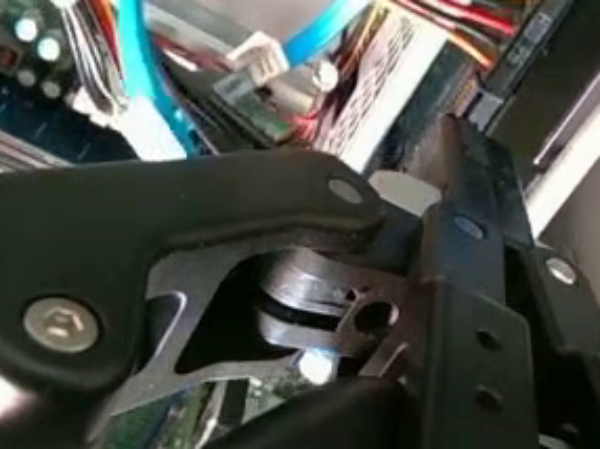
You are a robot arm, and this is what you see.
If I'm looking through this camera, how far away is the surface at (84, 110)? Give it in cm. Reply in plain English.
The camera is separated from the surface at (84, 110) by 29.6 cm.
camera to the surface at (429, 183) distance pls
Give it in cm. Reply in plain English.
In this image, the depth of the surface at (429, 183) is roughly 13.6 cm.
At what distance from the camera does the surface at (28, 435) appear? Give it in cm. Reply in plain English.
The camera sees the surface at (28, 435) at a depth of 7.2 cm.
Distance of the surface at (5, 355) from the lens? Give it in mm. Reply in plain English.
From where the picture was taken, the surface at (5, 355) is about 70 mm away.
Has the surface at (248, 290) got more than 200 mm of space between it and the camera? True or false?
False
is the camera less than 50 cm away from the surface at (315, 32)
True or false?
True
